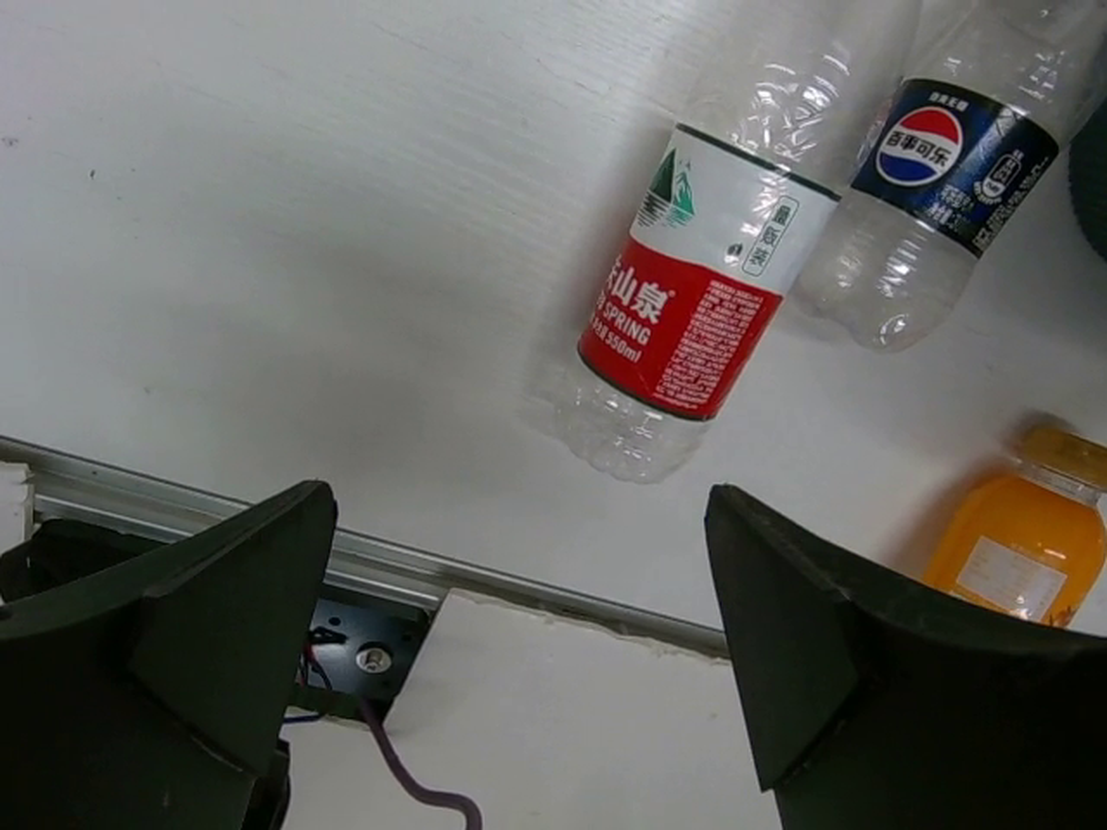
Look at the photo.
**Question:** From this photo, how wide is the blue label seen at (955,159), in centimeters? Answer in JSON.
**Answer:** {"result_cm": 5.2}

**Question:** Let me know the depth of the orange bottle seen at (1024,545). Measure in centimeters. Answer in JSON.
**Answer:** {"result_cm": 31.2}

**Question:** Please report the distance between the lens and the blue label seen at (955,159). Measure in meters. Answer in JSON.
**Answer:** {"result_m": 0.224}

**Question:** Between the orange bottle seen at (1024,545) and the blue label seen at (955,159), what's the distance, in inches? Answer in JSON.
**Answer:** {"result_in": 7.5}

